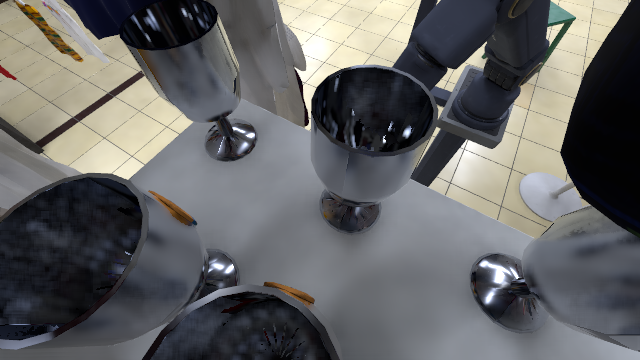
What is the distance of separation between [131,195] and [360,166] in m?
0.099

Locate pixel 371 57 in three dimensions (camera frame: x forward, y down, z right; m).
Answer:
(2.336, -1.166, 0.490)

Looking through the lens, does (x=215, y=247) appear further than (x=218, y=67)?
Yes

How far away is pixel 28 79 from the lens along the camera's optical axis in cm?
224.7

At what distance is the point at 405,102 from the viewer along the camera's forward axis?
0.420 ft

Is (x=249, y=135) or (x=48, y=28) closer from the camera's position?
(x=249, y=135)

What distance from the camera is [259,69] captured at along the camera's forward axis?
530mm

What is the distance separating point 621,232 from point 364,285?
0.422 ft

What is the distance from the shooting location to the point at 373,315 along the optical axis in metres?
0.165

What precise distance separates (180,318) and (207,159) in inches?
7.17

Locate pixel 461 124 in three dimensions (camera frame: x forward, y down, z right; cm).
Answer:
(63.2, -14.3, 36.5)

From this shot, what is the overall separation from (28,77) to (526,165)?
425.6 cm

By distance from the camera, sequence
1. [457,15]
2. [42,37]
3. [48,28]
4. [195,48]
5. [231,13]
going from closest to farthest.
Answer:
1. [195,48]
2. [457,15]
3. [231,13]
4. [48,28]
5. [42,37]

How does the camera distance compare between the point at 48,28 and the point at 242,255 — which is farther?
the point at 48,28

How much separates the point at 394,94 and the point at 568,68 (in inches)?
125.68

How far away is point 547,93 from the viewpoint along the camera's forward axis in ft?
6.794

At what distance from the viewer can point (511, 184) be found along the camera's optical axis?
1.656 metres

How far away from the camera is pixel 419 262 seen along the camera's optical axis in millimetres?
182

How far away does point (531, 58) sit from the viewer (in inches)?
17.39

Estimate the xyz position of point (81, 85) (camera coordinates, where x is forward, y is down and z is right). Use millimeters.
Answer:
(2197, -846, -2135)

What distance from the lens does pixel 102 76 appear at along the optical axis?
225.3cm

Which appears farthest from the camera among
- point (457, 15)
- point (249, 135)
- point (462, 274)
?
point (457, 15)

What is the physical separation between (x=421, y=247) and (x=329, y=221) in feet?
0.238
